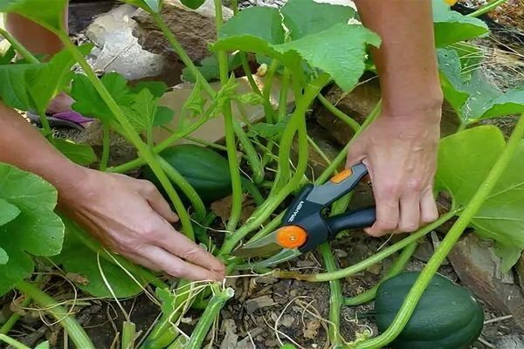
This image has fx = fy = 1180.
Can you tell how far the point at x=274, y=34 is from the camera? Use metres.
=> Maybe 1.237 m.
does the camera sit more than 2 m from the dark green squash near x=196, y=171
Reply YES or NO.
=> NO
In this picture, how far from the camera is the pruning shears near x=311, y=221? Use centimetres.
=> The camera is 128.7 cm from the pruning shears near x=311, y=221.
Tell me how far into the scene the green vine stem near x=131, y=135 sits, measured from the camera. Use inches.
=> Its depth is about 48.8 in.
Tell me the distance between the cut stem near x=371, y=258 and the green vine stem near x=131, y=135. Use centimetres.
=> Roughly 30.1 cm in a straight line.
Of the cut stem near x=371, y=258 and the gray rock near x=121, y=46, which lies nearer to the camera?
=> The cut stem is closer.
